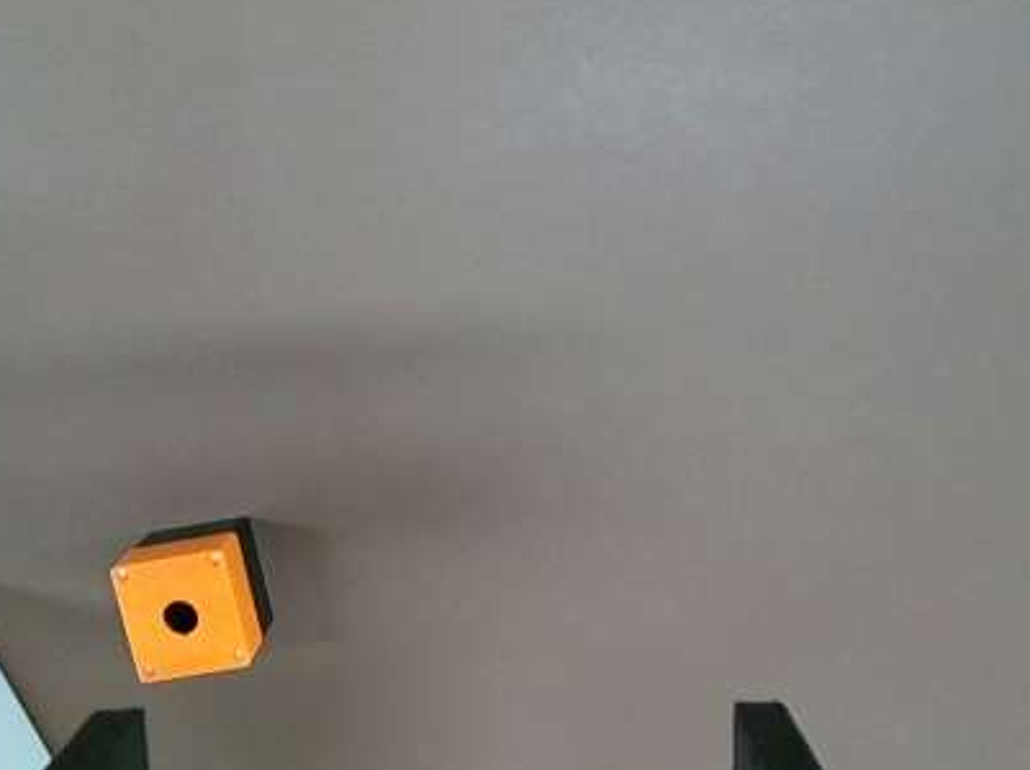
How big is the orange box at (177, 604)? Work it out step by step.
True span ≈ 8.9 cm
Edge pixels: (121, 616), (265, 587)
Apparent span = √((265 - 121)² + (616 - 587)²) = 147 px
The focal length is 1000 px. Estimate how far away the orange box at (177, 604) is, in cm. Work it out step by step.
Distance from the camera = focal length · true span / apparent span = 1000 · 8.9 / 147 = 60.5 cm
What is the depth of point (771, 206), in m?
0.624
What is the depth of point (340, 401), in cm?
65.1
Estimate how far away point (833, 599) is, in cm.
67.2
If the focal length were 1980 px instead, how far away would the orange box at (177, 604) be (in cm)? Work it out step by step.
Distance from the camera = focal length · true span / apparent span = 1980 · 8.9 / 147 = 119.9 cm
